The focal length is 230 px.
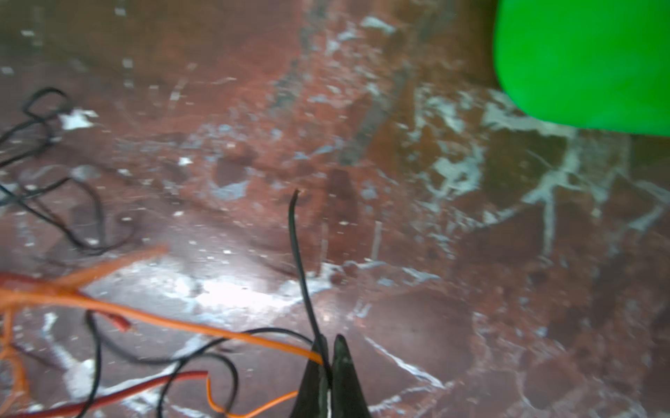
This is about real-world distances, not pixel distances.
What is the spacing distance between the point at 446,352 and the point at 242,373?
120 mm

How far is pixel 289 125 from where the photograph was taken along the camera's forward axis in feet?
0.379

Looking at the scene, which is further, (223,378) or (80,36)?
(223,378)

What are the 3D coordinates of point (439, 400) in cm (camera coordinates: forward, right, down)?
(14.4, 7.0, 10.9)

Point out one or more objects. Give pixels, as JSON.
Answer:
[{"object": "orange strand", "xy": [217, 331]}]

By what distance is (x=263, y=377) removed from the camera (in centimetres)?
13.6

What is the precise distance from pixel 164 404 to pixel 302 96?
0.582 ft

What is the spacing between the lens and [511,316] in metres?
0.138

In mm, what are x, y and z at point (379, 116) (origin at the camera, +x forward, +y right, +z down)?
(117, 26, -44)

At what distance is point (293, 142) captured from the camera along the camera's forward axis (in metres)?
0.117

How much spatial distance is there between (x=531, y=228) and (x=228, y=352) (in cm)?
18.0

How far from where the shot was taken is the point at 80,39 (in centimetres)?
10.6

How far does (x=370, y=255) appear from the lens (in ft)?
0.420

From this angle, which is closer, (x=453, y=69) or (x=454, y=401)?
(x=453, y=69)

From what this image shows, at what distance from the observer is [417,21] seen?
0.111 meters

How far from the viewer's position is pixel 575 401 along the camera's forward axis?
15.0 cm

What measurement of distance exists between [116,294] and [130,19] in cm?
12.5
